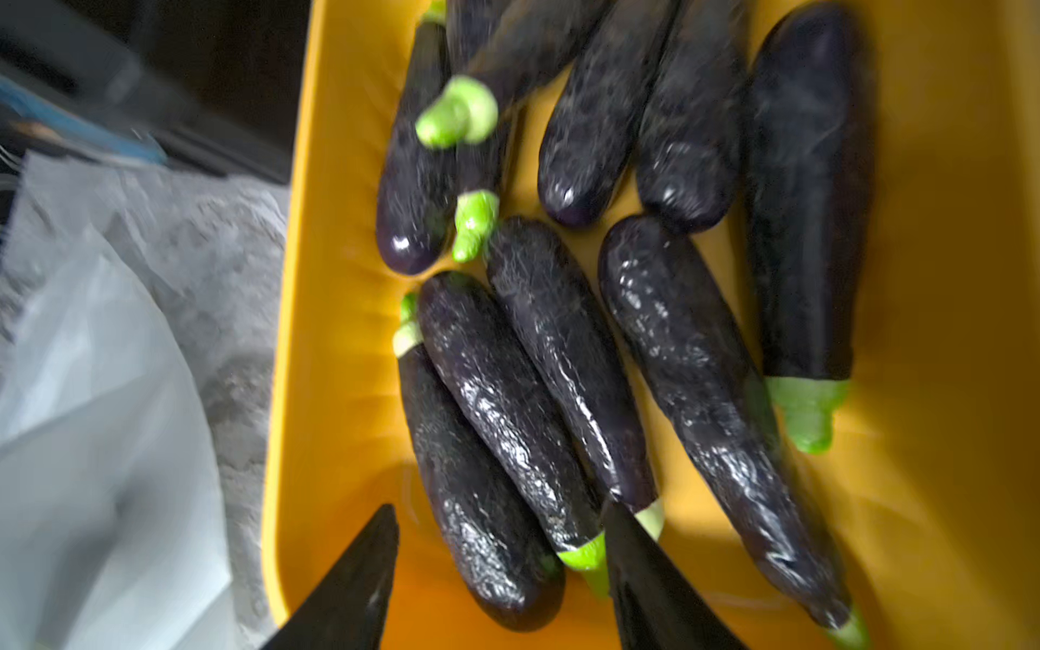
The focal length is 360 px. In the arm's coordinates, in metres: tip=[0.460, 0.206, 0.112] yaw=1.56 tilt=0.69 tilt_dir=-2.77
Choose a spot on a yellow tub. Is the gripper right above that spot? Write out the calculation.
Yellow tub: pixel (331, 338)
Spot straight below the gripper: (550, 473)
Offset right in the image ≈ -0.110 m
Offset up in the image ≈ 0.055 m
Image right, in the arm's axes = (cos(yaw), sin(yaw)) = (cos(1.56), sin(1.56)) = (0.011, 1.000)
Image up, in the arm's axes = (-sin(yaw), cos(yaw)) = (-1.000, 0.011)
Move = offset right × image right + offset up × image up = -0.110 × (0.011, 1.000) + 0.055 × (-1.000, 0.011) = (-0.056, -0.109) m
Goal = tip + move = (0.460, 0.206) + (-0.056, -0.109) = (0.404, 0.097) m
Distance to move = √((-0.056)² + (-0.109)²) = 0.123 m
Lined up (within 0.02 m)? 0.123 ≥ 0.02, so no
